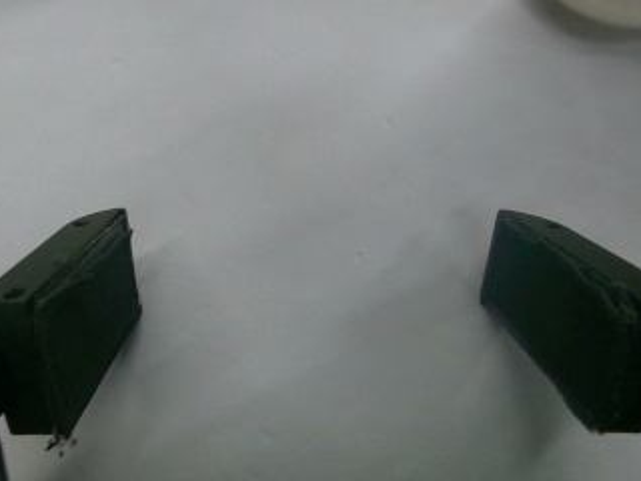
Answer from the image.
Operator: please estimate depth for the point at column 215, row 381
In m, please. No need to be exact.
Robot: ~0.09 m
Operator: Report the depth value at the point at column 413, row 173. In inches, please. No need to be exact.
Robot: ~5 in
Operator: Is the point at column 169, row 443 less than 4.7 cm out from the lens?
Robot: no
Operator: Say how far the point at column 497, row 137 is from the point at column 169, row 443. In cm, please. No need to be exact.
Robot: ~11 cm
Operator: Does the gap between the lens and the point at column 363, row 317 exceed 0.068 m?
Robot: yes
